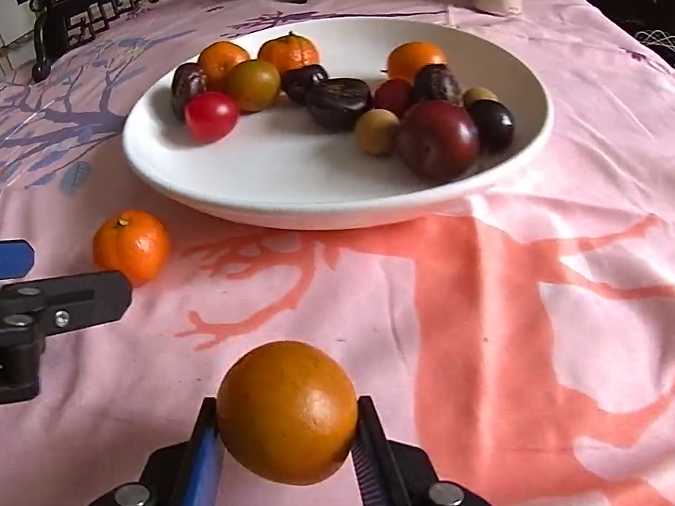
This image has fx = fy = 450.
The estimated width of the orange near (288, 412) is 3.5 centimeters.
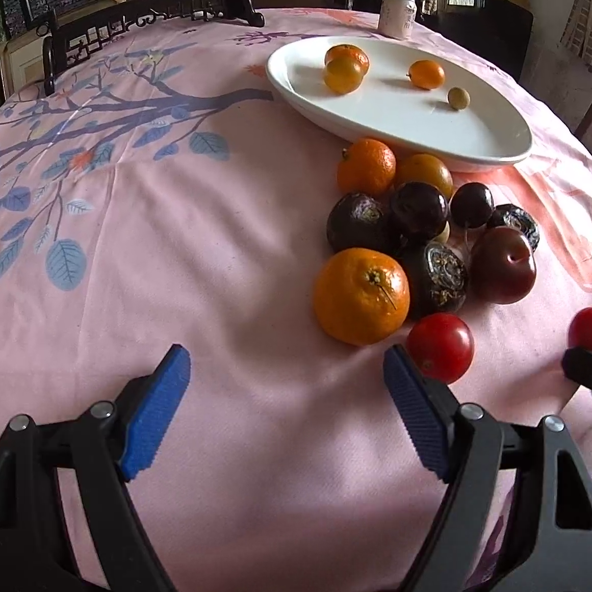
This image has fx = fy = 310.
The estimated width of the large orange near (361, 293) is 3.9 centimeters.
